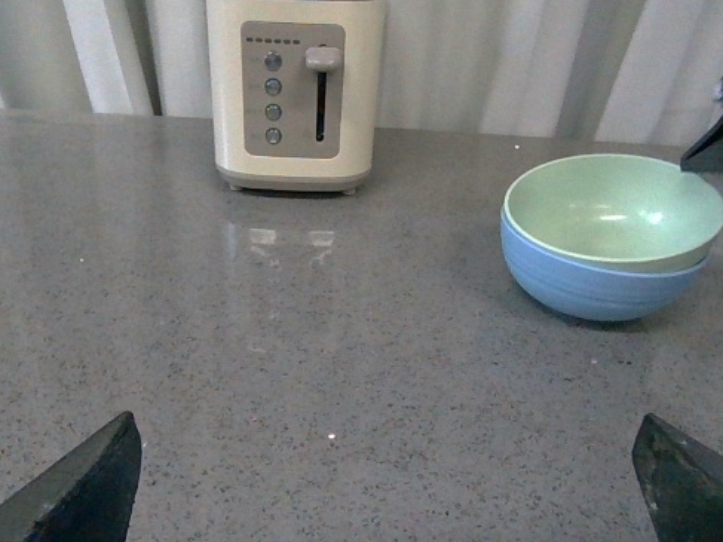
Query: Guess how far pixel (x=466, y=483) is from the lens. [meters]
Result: 0.287 m
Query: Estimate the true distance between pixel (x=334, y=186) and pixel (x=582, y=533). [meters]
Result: 0.388 m
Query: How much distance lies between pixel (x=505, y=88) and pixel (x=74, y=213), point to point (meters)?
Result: 0.553 m
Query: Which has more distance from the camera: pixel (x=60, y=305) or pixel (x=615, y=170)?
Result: pixel (x=615, y=170)
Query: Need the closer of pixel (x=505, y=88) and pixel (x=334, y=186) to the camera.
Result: pixel (x=334, y=186)
